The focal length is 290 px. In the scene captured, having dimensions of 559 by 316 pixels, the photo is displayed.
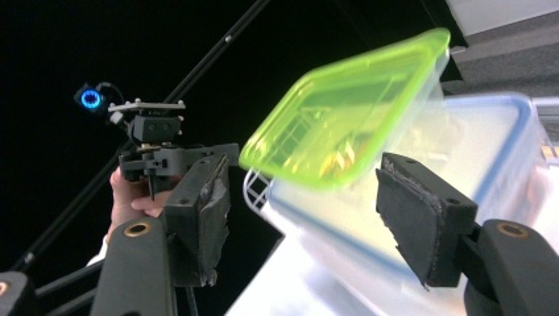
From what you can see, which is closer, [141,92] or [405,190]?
[405,190]

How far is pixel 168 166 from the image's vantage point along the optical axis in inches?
10.22

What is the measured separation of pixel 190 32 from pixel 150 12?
147mm

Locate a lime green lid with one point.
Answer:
(342, 112)

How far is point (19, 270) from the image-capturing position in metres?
0.973

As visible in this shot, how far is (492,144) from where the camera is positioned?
0.153 metres

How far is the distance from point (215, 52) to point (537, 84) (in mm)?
1289

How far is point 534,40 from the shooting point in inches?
50.64

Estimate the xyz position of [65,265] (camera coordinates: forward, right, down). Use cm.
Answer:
(104.8, -78.7, 39.4)

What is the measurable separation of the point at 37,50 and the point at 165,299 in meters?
1.204

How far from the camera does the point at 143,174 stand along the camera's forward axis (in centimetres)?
28.9

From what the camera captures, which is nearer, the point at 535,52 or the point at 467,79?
the point at 535,52

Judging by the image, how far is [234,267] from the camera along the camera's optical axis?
124.2 centimetres

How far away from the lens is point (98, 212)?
1058mm

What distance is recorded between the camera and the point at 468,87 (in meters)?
1.387

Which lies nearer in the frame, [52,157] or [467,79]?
[52,157]

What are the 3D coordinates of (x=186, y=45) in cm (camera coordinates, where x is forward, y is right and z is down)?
(109.9, -35.4, -43.8)

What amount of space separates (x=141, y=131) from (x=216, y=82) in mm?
892
